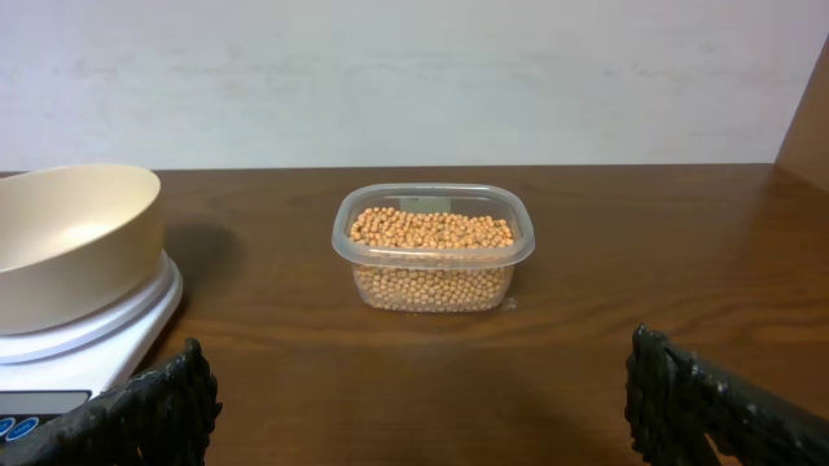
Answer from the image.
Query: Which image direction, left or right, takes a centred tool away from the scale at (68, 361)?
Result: right
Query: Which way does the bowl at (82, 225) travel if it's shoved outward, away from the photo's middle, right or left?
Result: left
